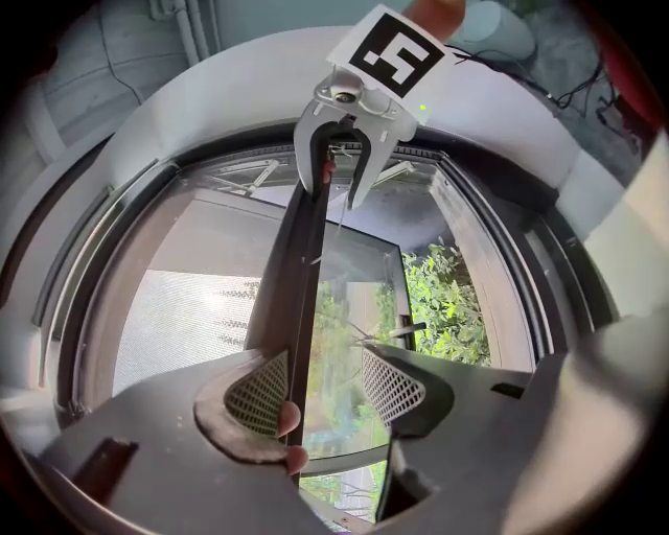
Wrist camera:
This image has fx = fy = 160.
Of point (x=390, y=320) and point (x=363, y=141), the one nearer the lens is point (x=363, y=141).
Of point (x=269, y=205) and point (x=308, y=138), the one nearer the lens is point (x=308, y=138).
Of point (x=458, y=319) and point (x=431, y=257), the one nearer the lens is point (x=458, y=319).
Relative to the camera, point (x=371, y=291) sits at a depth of 0.506 m.
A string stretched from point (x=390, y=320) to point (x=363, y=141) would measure 0.478 m.
